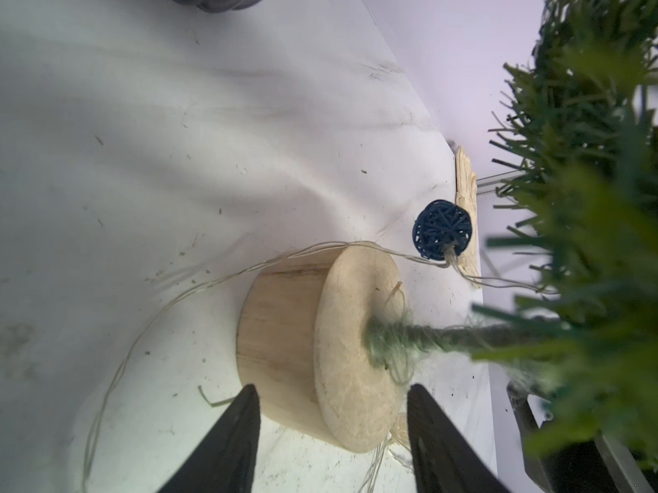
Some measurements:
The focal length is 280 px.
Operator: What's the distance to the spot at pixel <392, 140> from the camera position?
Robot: approximately 30.9 cm
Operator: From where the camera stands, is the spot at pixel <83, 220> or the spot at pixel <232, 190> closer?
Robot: the spot at pixel <83, 220>
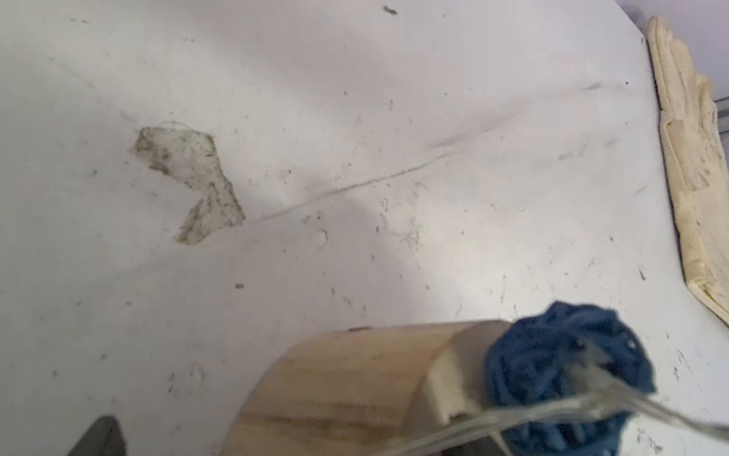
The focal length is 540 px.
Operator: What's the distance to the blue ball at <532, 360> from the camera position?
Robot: approximately 10.5 cm
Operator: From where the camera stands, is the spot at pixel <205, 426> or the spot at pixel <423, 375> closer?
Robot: the spot at pixel <423, 375>
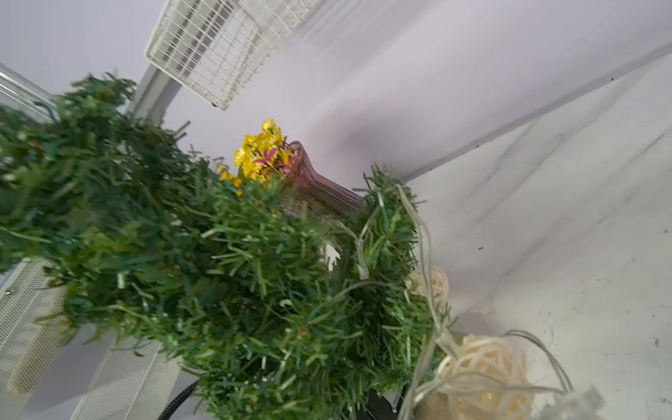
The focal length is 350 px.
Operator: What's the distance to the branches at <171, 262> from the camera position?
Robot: approximately 18.5 cm
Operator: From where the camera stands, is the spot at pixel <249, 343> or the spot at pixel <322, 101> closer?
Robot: the spot at pixel <249, 343>
